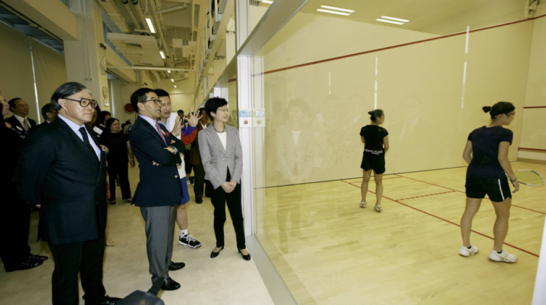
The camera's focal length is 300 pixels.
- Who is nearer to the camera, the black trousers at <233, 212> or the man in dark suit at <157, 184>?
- the man in dark suit
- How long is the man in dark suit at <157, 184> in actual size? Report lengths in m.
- 1.68 meters
